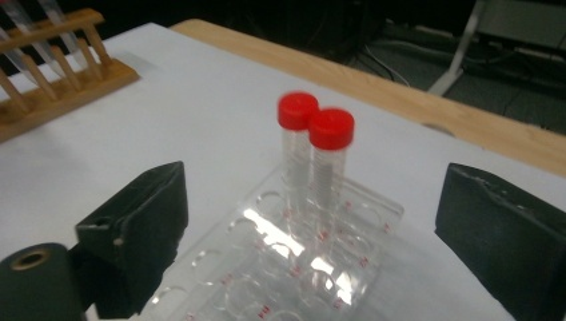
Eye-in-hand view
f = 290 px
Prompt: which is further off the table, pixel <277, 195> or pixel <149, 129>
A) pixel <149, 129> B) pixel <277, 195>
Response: B) pixel <277, 195>

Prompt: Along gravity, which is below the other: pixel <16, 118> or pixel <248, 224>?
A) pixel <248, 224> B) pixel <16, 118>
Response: B) pixel <16, 118>

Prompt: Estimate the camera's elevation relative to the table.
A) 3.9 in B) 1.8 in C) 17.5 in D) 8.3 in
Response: D) 8.3 in

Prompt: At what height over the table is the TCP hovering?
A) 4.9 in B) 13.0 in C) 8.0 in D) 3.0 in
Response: A) 4.9 in

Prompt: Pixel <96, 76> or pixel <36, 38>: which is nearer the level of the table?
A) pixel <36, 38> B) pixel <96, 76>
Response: B) pixel <96, 76>

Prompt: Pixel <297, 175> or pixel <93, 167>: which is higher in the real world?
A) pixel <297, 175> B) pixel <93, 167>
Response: A) pixel <297, 175>

